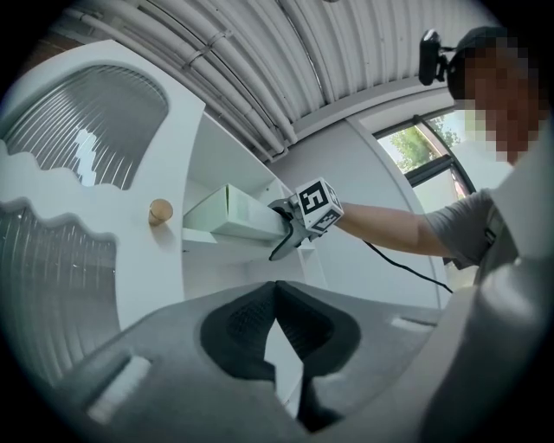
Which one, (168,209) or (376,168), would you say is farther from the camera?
(376,168)

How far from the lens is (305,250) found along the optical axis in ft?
2.06

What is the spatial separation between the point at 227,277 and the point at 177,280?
0.36 metres

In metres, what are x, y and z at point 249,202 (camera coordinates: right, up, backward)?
(-0.044, 0.029, -0.208)

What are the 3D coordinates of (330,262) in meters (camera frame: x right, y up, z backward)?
(0.410, -0.329, -0.943)

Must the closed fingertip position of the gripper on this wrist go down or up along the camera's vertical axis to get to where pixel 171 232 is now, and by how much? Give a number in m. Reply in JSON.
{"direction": "up", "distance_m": 0.041}

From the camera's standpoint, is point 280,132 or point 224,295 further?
point 280,132

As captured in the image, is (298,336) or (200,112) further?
(200,112)

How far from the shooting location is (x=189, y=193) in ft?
1.32

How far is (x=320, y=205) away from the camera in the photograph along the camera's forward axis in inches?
8.83

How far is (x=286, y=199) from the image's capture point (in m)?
0.32

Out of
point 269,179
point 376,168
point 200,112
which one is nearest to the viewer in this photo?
point 200,112

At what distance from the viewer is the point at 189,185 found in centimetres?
41.1

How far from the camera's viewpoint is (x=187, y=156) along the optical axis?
0.15m

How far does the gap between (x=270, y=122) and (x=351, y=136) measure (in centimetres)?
83.1

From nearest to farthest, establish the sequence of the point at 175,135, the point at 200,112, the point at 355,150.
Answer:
the point at 175,135 < the point at 200,112 < the point at 355,150

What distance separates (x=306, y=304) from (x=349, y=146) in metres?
1.40

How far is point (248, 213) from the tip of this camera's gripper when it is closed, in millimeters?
121

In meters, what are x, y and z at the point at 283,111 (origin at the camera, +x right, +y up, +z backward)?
(0.066, 1.136, -1.126)

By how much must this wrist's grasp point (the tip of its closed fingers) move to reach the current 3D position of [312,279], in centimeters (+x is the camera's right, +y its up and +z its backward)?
(18.2, -27.3, -55.3)

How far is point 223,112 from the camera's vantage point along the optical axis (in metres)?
0.70

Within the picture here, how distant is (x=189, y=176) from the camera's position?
15.95 inches

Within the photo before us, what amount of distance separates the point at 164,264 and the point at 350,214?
33.6 cm

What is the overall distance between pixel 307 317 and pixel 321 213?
0.18m

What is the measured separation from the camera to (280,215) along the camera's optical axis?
312 millimetres

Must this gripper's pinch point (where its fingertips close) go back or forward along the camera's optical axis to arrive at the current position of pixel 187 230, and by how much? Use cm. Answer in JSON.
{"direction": "forward", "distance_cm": 3.2}

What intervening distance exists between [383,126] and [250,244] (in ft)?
6.52
